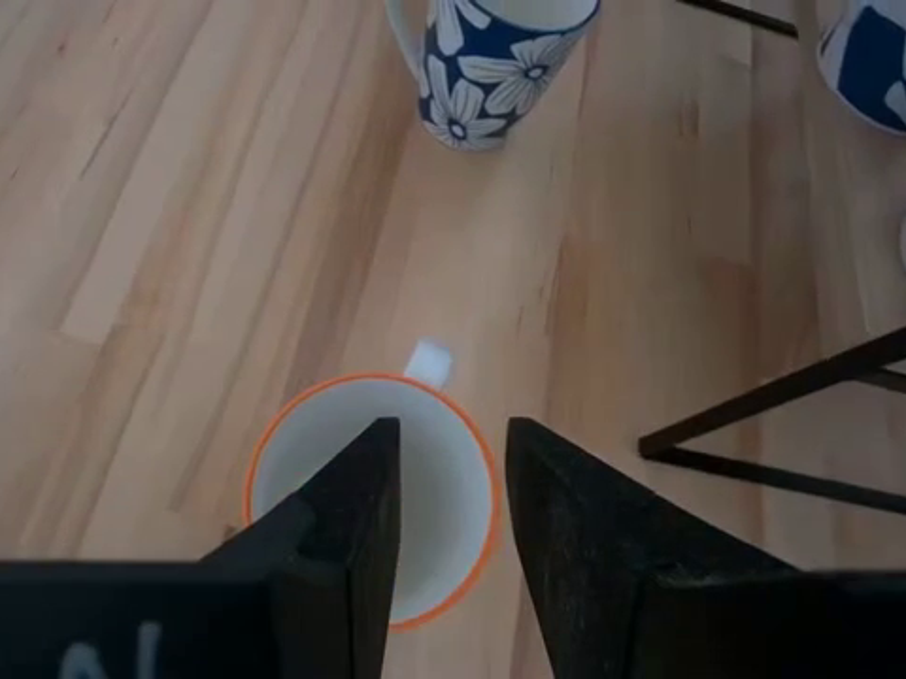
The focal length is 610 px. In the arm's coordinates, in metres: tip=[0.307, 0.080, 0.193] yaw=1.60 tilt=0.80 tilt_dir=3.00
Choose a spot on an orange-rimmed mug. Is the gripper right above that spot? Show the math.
Orange-rimmed mug: pixel (444, 495)
Where the gripper would land: (358, 563)
Gap right in the picture: about 0.020 m
Gap up in the picture: about 0.014 m
Picture right, in the arm's axes = (cos(yaw), sin(yaw)) = (cos(1.60), sin(1.60)) = (-0.029, 1.000)
Picture up, in the arm's axes = (-sin(yaw), cos(yaw)) = (-1.000, -0.029)
Move = gap right * picture right + gap up * picture up = 0.020 * (-0.029, 1.000) + 0.014 * (-1.000, -0.029) = (-0.015, 0.020) m
Target = tip + move = (0.307, 0.080) + (-0.015, 0.020) = (0.292, 0.100) m
Distance to move = sqrt((-0.015)^2 + 0.020^2) = 0.025 m
Lined up (within 0.02 m)? 0.025 >= 0.02, so no
